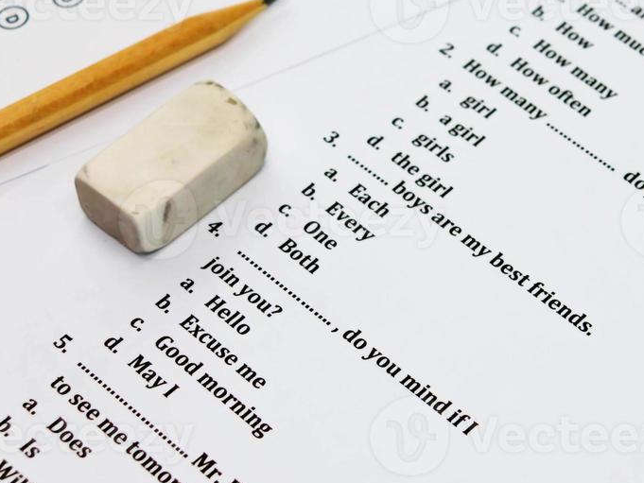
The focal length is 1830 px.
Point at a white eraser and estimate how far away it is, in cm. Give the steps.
Pixel: (172, 167)
Edge pixels: (95, 222), (252, 112)
Apparent size = √((252 - 95)² + (222 - 112)²) = 192 px
Physical size ≈ 3.3 cm
Depth = focal length × physical size / apparent size = 1830 × 3.3 / 192 = 31.5 cm
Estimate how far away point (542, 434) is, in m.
0.302
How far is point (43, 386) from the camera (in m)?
0.303
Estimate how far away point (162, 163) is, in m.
0.313
